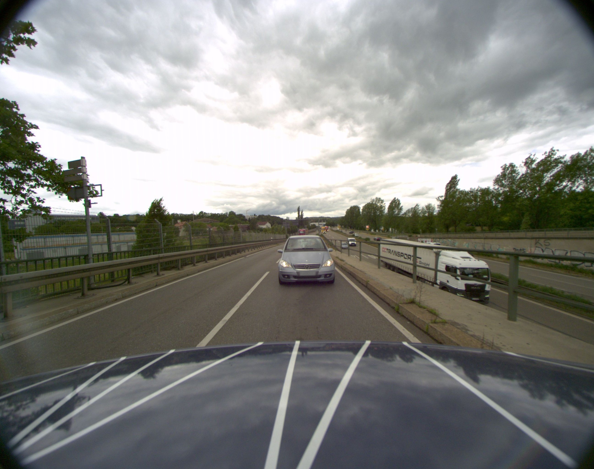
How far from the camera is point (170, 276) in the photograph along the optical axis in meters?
8.50

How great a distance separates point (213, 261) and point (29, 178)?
8242 mm

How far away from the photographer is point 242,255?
1755 cm

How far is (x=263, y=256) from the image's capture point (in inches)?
687

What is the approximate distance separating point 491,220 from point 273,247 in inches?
2464

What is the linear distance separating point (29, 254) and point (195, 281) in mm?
4220

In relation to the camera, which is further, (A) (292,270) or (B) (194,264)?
(B) (194,264)

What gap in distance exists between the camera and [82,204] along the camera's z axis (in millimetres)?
5614

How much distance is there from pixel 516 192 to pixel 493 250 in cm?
2177

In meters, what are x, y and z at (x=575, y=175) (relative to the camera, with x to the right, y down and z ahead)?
(53.76, -11.97, 40.43)

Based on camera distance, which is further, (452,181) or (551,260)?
(452,181)

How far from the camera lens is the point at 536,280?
2290cm

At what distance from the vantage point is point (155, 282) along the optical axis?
23.8 ft

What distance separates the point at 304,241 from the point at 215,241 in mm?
9801

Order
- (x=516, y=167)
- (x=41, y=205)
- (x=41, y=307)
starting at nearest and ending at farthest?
(x=41, y=307), (x=41, y=205), (x=516, y=167)

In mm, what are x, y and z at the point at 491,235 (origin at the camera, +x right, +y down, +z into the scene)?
(41933, -183, 45124)

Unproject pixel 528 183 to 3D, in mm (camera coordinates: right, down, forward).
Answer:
(48420, -11248, 43904)

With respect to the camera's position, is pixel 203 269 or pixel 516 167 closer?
pixel 203 269

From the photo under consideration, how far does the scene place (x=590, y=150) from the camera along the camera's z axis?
3875 centimetres

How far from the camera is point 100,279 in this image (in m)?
5.39

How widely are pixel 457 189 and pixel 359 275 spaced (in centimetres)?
6896

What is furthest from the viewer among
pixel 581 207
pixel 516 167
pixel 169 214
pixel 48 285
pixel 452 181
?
pixel 452 181

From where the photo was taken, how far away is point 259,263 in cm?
1282
